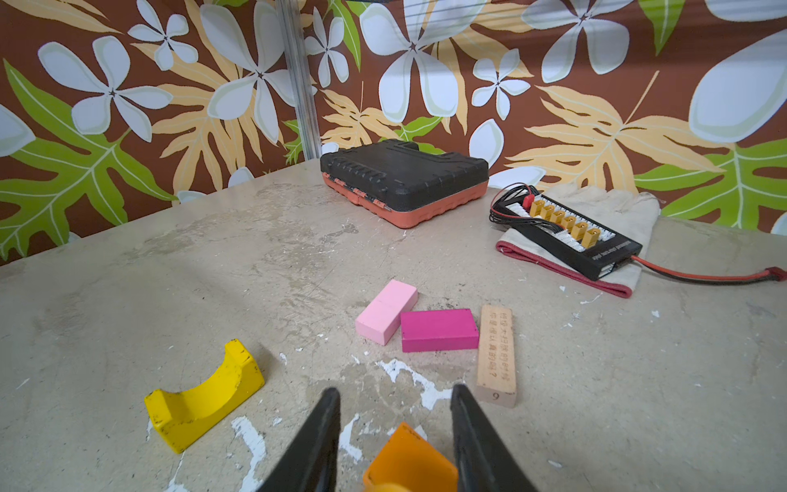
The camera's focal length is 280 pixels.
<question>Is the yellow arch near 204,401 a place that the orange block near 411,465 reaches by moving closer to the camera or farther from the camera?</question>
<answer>farther</answer>
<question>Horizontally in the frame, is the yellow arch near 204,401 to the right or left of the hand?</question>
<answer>left</answer>
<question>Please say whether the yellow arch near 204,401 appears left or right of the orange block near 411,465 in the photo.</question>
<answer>left</answer>
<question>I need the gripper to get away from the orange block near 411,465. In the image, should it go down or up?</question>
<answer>up</answer>
